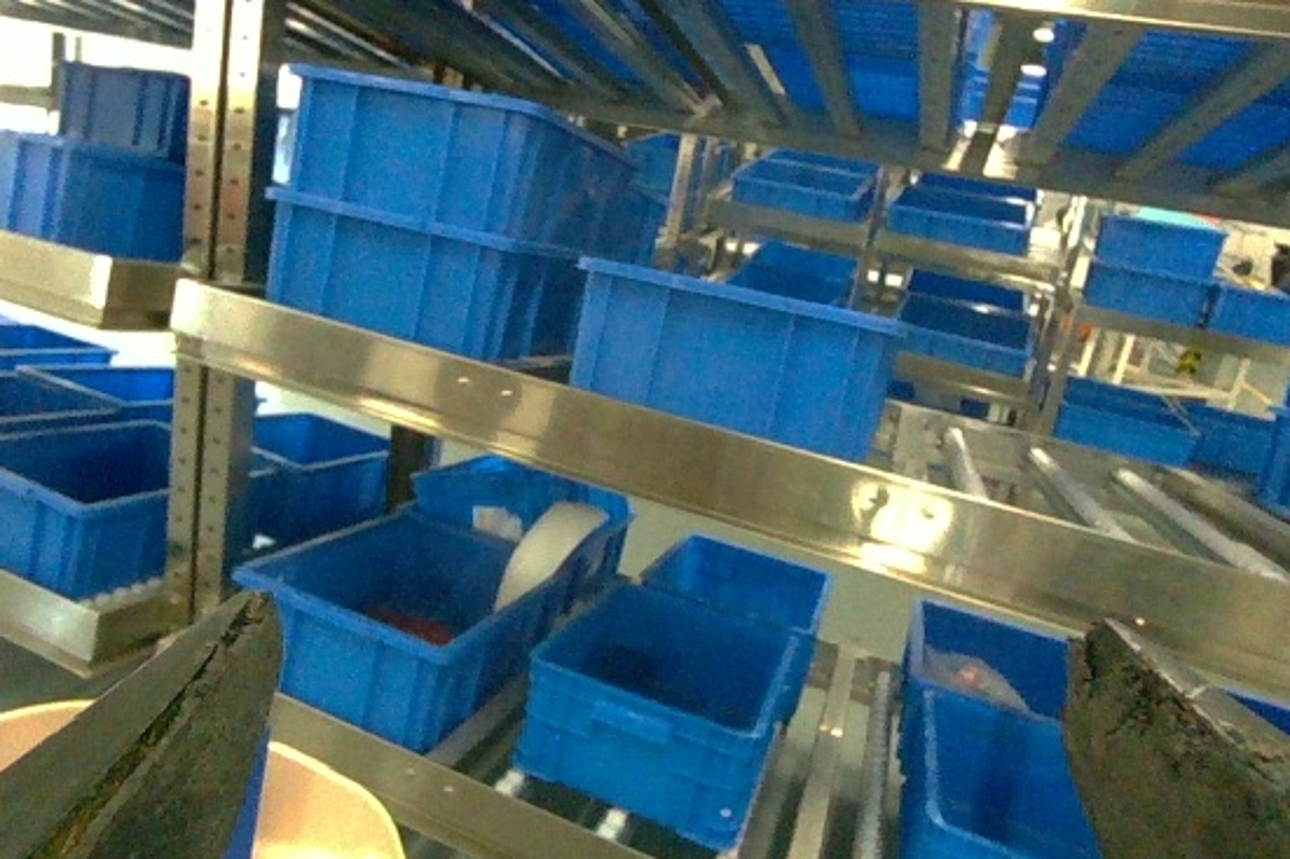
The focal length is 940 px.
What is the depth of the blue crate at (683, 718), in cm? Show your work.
Actual span ≈ 33.6 cm
Opposite edges: (531, 672), (769, 744)
Apparent span = √((769 − 531)² + (744 − 672)²) = 249 px
Distance from the camera = focal length × actual span ÷ apparent span = 940 × 33.6 ÷ 249 = 126.8 cm
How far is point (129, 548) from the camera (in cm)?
161.4
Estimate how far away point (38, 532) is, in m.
1.557
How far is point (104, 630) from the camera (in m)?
1.510
